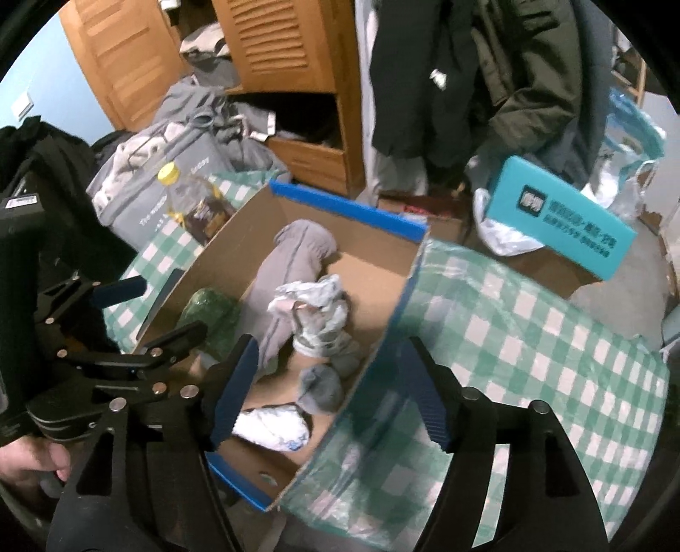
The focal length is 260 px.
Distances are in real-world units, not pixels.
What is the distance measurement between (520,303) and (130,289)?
1.460 feet

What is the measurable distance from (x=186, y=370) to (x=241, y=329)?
0.402 feet

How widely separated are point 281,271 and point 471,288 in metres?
0.24

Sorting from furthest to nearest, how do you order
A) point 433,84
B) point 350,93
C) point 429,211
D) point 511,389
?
point 429,211
point 350,93
point 433,84
point 511,389

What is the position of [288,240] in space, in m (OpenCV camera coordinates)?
(-0.053, -0.045, 0.337)

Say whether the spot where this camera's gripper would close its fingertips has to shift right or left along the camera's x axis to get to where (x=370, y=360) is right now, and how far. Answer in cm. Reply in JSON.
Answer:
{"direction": "right", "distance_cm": 3.0}

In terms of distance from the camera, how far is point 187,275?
0.912 ft

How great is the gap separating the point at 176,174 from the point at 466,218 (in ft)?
2.18

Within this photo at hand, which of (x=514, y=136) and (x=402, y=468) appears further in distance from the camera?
(x=514, y=136)

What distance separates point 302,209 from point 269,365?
206 mm

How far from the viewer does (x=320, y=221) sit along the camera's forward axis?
1.138 feet

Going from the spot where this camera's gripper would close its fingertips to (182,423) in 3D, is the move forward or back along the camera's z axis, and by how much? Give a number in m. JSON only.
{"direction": "back", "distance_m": 0.071}

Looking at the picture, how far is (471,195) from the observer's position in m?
0.71

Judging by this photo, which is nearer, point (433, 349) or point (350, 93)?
point (433, 349)

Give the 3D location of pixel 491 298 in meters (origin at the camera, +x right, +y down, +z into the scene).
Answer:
(0.216, 0.032, 0.301)

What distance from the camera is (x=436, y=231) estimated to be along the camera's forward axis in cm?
66.7

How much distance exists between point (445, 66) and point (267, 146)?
72.9cm

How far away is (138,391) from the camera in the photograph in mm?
89

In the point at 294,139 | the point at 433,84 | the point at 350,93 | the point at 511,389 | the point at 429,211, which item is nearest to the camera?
the point at 511,389

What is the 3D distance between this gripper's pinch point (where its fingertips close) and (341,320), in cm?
11.5

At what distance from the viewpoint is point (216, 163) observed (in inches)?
22.52

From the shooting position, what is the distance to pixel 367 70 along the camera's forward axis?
1.511ft

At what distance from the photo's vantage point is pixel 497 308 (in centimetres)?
29.5

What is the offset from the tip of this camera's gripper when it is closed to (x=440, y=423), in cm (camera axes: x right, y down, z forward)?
(3.3, 1.0, -6.2)

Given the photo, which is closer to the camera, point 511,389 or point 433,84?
point 511,389

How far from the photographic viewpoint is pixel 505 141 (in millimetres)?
326

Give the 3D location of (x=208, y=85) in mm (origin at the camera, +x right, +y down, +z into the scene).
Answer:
(-511, -798, 799)
